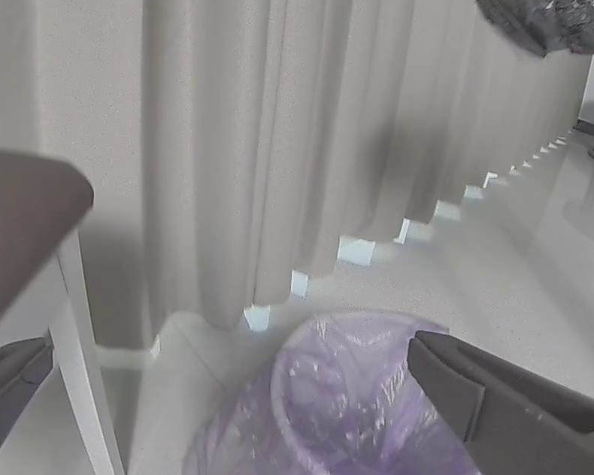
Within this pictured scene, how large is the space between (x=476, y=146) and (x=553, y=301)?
572 mm

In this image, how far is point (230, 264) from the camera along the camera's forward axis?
631 millimetres

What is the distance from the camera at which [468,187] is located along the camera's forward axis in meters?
1.456

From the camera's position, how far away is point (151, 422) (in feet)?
1.787

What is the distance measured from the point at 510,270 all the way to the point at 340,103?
2.315 feet

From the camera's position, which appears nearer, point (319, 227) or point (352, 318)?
point (352, 318)

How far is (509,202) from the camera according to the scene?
4.577 ft

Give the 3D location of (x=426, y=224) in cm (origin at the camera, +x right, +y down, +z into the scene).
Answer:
(39.2, -3.1, 118.9)

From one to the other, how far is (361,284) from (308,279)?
0.396 ft

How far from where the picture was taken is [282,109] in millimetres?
544

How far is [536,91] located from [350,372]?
1.549 meters

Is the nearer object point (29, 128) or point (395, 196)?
point (29, 128)

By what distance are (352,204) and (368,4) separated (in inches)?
18.32

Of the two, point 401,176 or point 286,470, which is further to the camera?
point 401,176

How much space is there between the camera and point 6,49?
310 millimetres

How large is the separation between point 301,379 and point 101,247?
1.042 feet

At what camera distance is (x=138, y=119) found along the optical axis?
409mm

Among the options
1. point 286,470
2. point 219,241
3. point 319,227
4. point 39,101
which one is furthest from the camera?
point 319,227

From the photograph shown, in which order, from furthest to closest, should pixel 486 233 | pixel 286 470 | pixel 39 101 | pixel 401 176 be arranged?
pixel 486 233
pixel 401 176
pixel 39 101
pixel 286 470

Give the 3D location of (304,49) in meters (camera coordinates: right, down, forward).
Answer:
(0.018, -0.261, 0.510)

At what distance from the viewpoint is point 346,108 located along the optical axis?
661 millimetres

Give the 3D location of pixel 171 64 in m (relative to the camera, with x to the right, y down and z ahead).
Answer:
(-0.162, -0.226, 0.461)

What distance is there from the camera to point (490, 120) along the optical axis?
1.246 meters
